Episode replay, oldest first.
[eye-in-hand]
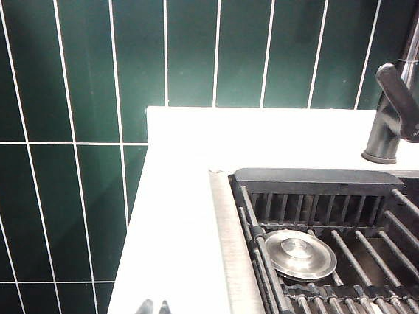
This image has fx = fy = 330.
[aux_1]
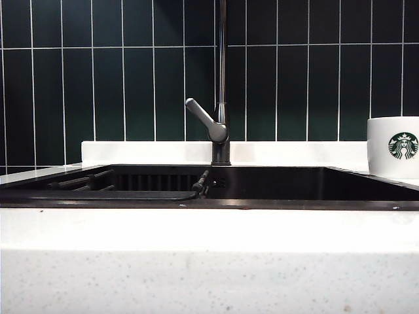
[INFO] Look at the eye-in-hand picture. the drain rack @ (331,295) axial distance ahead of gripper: 17.9 cm
